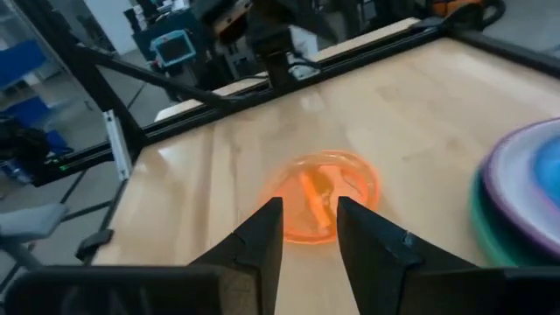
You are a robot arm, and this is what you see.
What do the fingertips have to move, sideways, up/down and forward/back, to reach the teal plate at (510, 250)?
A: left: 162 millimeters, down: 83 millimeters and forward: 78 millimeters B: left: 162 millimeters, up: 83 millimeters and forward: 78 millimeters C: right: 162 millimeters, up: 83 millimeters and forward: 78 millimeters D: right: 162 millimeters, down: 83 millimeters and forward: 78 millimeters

D: right: 162 millimeters, down: 83 millimeters and forward: 78 millimeters

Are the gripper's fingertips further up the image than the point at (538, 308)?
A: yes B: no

A: yes

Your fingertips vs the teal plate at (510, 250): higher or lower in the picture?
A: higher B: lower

A: higher

